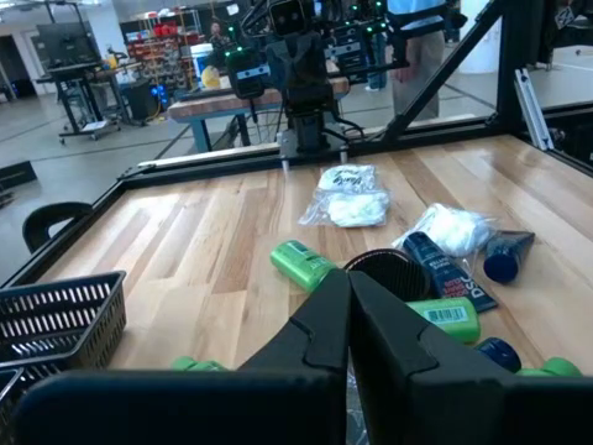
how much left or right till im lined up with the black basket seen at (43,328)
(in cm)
27.0 cm left
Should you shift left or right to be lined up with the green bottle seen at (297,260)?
left
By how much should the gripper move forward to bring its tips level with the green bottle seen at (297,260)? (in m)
0.273 m
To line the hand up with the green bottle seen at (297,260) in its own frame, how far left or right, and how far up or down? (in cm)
2.3 cm left; 11.5 cm down
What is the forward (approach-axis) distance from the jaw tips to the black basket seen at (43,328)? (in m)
0.233 m
